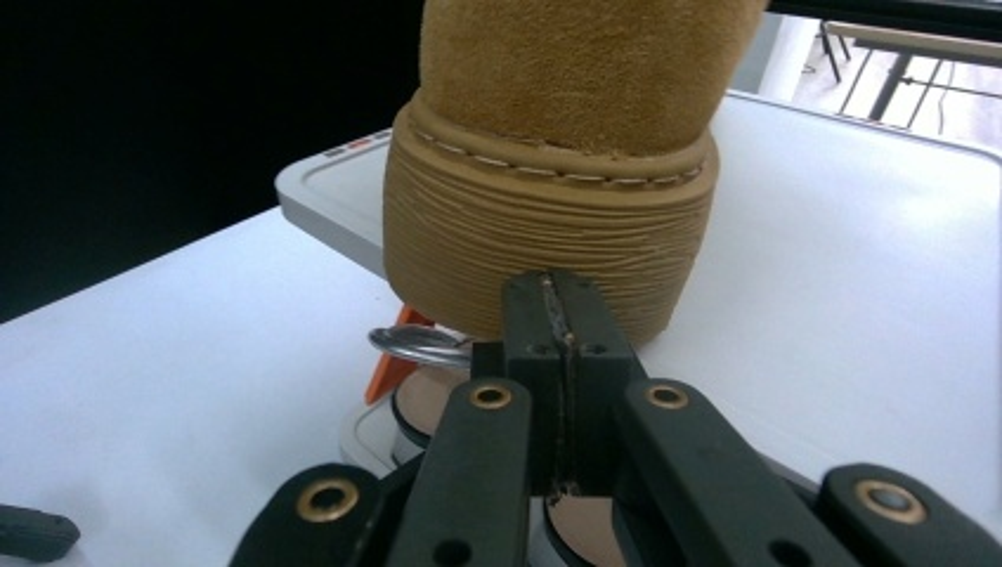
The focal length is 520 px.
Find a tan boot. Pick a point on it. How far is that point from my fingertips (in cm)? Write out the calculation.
Where the fingertips would meet: at (540, 312), depth ~ 11.2 cm
Tan boot: at (556, 152), depth ~ 9.7 cm
Forward = object depth - fingertip depth = 9.7 - 11.2 = -1.5 cm
Right of the fingertips ~ 0.2 cm
Down from the fingertips ~ -3.1 cm
Total distance = sqrt(forward**2 + right**2 + down**2) = sqrt((-1.5)**2 + 0.2**2 + (-3.1)**2) = 3.4 cm
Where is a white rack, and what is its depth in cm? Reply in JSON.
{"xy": [873, 223], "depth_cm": 18.7}
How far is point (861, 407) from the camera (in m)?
0.116
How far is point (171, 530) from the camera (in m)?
0.259
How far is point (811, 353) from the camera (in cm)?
13.1
